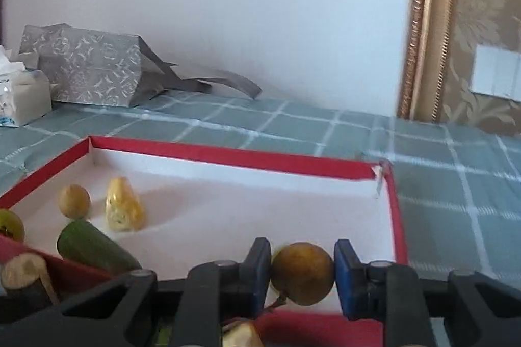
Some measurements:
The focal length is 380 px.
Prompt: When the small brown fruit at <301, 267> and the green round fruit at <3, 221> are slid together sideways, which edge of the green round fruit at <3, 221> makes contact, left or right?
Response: Right.

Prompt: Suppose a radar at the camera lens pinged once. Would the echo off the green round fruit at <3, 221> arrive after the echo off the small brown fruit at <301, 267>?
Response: Yes.

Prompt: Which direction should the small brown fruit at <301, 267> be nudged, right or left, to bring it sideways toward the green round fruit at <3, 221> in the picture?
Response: Left.

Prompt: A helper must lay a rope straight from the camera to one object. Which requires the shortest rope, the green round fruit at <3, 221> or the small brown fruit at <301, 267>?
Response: The small brown fruit.

